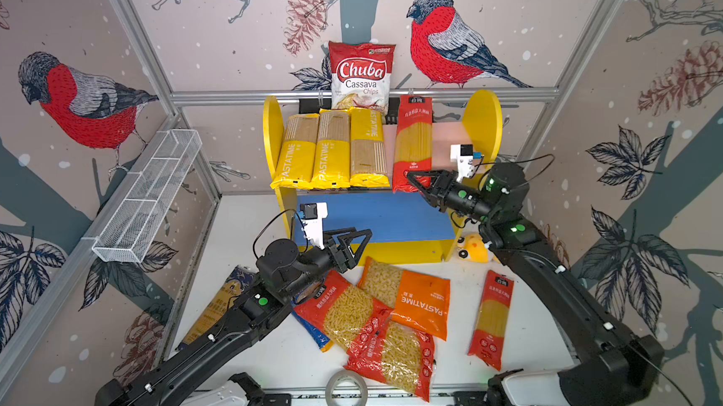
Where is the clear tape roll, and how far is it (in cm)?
(351, 374), 76.4 cm
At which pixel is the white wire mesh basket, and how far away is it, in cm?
(165, 171), 87.0 cm
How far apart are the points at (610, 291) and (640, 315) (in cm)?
8.8
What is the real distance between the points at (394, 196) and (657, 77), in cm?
61.2
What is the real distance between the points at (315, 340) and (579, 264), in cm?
79.3
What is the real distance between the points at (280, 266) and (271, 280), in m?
0.028
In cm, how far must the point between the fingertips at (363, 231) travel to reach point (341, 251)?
9.4
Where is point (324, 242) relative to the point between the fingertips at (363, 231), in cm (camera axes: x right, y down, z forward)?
-8.0, 1.8, -5.9
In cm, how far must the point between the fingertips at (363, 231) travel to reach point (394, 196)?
10.2
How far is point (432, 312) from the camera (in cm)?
88.5
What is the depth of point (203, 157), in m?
1.137
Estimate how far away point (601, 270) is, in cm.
80.8
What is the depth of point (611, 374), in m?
0.385
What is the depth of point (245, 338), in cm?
49.0
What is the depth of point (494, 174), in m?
0.537
